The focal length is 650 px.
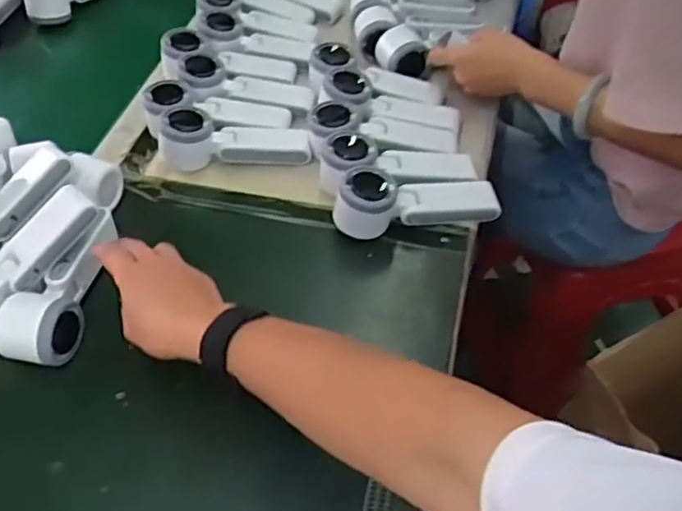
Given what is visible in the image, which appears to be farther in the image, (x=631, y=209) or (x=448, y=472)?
(x=631, y=209)

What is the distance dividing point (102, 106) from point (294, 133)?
0.472 meters

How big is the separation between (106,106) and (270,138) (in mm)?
459

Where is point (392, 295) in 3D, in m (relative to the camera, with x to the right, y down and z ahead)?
(0.049, 0.038, 0.624)

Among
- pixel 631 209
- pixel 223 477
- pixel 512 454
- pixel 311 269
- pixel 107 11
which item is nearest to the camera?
pixel 512 454

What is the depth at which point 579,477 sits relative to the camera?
31.1 cm

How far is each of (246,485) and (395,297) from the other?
0.220 m

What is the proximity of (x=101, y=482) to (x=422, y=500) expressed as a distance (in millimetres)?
279

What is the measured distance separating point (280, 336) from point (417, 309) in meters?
0.199

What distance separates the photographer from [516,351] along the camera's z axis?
112.1cm

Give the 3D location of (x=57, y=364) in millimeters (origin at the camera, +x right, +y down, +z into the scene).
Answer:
(-244, 94, 564)

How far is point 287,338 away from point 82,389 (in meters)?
0.235

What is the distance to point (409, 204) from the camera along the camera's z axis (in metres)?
0.661

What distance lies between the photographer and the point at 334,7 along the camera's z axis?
3.061 ft

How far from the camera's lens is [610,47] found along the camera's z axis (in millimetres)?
628

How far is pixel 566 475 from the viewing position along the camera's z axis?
0.314m

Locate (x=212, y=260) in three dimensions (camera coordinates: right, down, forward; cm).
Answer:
(-12.9, 0.5, 65.4)

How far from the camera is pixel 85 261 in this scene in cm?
61.0

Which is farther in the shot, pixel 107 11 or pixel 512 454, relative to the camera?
pixel 107 11

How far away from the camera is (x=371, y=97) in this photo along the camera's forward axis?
0.770m

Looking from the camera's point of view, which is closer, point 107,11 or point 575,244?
point 575,244

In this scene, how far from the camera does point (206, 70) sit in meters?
0.781

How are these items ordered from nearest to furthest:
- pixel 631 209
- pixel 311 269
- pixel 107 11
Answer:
1. pixel 311 269
2. pixel 631 209
3. pixel 107 11
